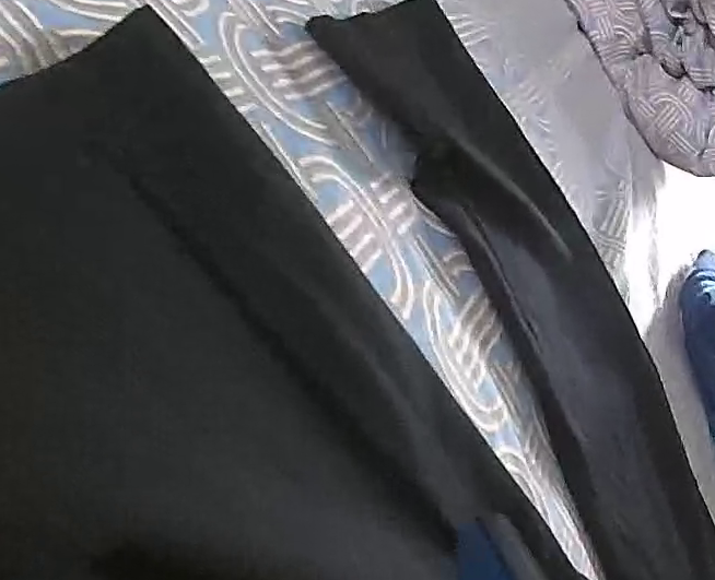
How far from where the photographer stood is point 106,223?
135mm

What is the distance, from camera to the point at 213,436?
132 mm

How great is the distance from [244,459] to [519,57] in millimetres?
453

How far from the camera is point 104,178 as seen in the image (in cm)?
14.0

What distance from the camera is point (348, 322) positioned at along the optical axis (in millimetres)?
175

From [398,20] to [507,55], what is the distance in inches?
7.35

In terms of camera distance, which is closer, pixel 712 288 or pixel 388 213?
pixel 388 213

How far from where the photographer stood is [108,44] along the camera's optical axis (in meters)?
0.154

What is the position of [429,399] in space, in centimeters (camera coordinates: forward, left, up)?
(20.1, -2.2, -3.3)

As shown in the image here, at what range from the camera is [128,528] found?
10.2cm

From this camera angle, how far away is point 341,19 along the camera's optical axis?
28.8 centimetres

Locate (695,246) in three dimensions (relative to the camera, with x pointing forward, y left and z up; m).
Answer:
(0.786, -0.436, 0.064)

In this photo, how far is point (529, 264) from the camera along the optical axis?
0.333 meters

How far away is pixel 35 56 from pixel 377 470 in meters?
0.138

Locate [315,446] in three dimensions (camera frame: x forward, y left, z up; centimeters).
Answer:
(15.7, 1.0, -3.7)

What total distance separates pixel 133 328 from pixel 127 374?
1.1cm

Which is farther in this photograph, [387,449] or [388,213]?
[388,213]

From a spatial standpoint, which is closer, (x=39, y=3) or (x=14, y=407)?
(x=14, y=407)

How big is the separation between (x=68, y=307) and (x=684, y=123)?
2.563 feet

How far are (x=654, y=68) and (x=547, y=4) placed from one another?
0.181 meters

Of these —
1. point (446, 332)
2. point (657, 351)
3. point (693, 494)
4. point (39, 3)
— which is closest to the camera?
point (39, 3)

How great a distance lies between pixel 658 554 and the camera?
1.097ft

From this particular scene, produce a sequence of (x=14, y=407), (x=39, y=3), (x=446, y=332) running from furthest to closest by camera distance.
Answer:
(x=446, y=332) → (x=39, y=3) → (x=14, y=407)
